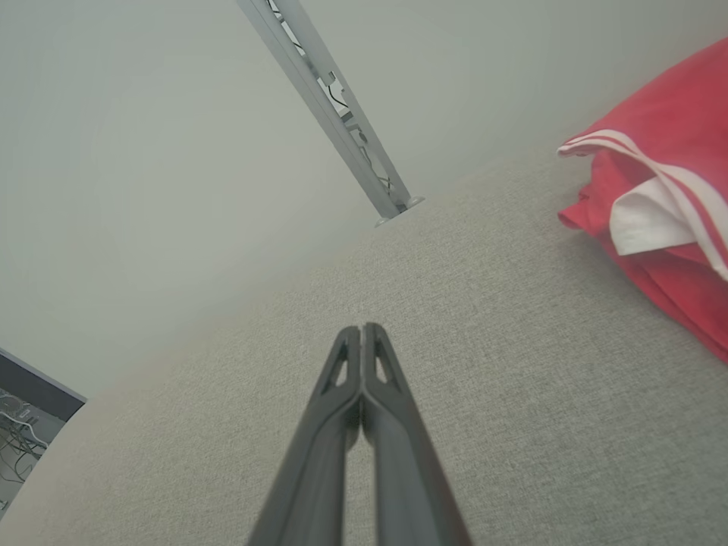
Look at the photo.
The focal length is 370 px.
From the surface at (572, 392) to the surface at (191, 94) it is 70.1 cm.
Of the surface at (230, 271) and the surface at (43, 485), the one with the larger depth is the surface at (230, 271).
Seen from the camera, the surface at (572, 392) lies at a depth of 18.4 cm.
